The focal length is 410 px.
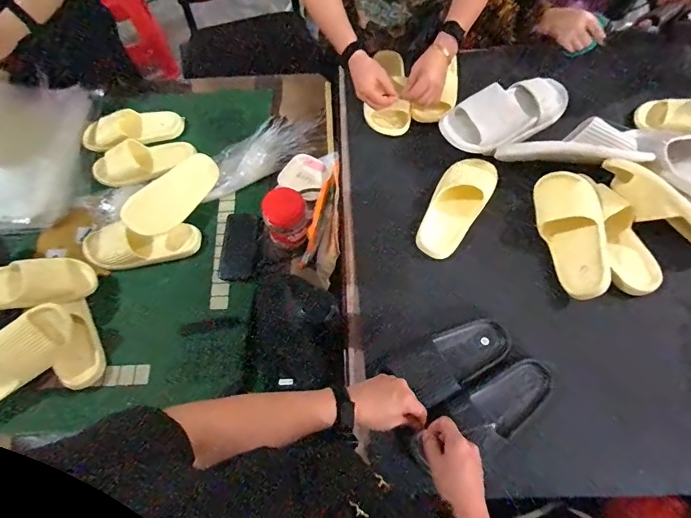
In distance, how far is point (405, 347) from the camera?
71.3cm

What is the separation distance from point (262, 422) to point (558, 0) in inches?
50.98

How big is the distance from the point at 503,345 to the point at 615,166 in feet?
1.338

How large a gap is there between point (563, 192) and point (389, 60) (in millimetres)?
507

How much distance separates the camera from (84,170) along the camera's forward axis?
104.8cm

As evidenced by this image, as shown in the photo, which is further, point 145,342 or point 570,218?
point 145,342

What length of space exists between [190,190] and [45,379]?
0.470m

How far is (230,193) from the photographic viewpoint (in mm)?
981

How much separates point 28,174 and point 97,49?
397 mm

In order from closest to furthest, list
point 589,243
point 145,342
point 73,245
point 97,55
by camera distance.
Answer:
point 589,243, point 145,342, point 73,245, point 97,55

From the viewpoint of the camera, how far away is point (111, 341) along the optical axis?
33.02 inches

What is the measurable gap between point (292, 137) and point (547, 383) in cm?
79.2

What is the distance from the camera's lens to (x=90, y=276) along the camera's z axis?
0.838 metres

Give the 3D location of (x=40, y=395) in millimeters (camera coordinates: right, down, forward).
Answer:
(-577, 258, 773)

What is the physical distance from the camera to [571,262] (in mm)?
769

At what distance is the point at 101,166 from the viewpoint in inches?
38.47

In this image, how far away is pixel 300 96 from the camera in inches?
44.00

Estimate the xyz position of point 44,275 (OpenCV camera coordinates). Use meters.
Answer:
(-0.577, 0.032, 0.784)

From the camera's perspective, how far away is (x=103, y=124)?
1009 mm

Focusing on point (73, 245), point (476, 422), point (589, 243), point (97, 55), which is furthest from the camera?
point (97, 55)

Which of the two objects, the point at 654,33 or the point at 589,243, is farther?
the point at 654,33

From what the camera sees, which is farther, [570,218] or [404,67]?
[404,67]

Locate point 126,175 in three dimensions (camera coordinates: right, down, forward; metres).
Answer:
(-0.522, -0.199, 0.975)
